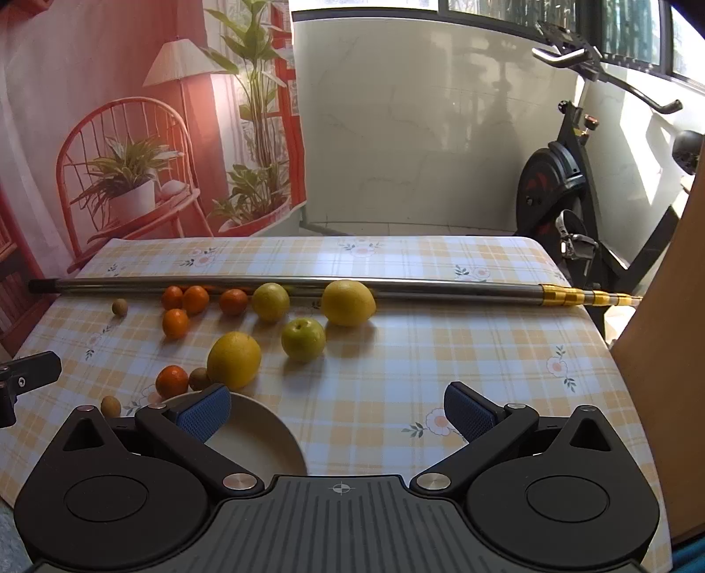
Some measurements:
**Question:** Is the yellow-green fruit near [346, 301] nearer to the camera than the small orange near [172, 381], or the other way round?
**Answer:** the small orange

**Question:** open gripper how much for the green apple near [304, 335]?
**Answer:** ~4.6 centimeters

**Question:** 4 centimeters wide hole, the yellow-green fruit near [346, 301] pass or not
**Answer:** no

